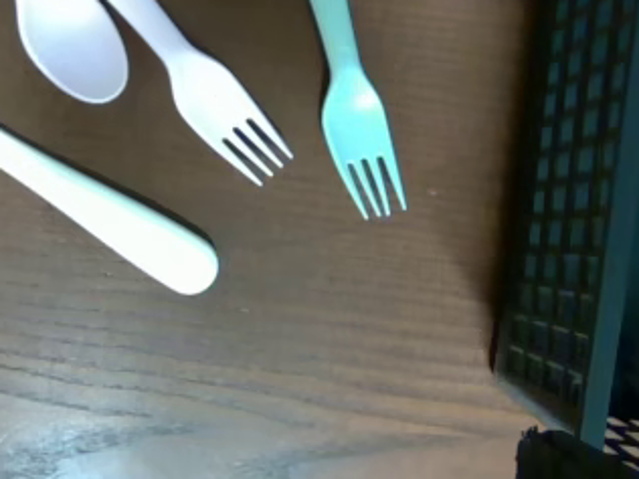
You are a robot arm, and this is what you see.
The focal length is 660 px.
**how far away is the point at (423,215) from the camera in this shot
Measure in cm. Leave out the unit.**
27.7

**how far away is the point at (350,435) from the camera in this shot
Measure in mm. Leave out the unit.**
270

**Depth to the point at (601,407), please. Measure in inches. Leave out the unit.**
7.9

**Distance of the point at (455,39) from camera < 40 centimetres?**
yes

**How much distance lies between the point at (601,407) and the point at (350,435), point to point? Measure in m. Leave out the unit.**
0.101

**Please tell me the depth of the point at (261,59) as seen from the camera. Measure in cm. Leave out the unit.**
25.8

